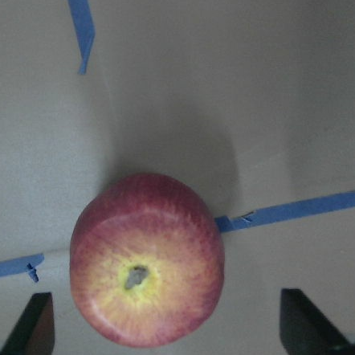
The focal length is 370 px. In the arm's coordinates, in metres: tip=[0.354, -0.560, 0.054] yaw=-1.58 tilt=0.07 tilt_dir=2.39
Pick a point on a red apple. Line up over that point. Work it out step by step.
Red apple: pixel (148, 261)
Spot straight below the gripper: (164, 298)
Gap right in the image ≈ -0.006 m
Gap up in the image ≈ 0.020 m
Image right, in the arm's axes = (cos(yaw), sin(yaw)) = (cos(-1.58), sin(-1.58)) = (-0.009, -1.000)
Image up, in the arm's axes = (-sin(yaw), cos(yaw)) = (1.000, -0.009)
Move = gap right · image right + gap up · image up = -0.006 · (-0.009, -1.000) + 0.020 · (1.000, -0.009) = (0.020, 0.006) m
Target = tip + move = (0.354, -0.560) + (0.020, 0.006) = (0.374, -0.554) m
Length of the move = √(0.020² + 0.006²) = 0.021 m
Lined up to begin with (within 0.02 m)? 0.021 ≥ 0.02, so no
